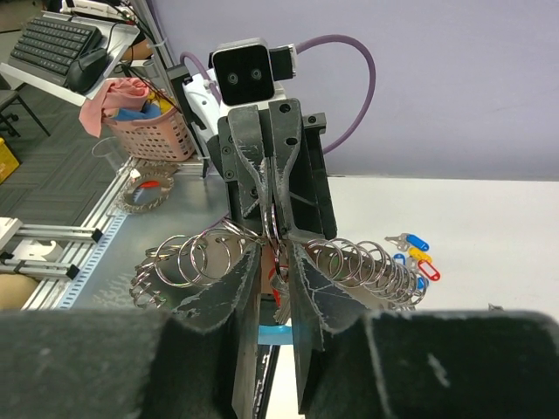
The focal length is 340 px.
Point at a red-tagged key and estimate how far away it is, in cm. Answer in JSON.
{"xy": [428, 270], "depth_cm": 64.9}
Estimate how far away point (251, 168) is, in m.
0.193
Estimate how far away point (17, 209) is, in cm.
229.6
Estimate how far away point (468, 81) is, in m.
0.669
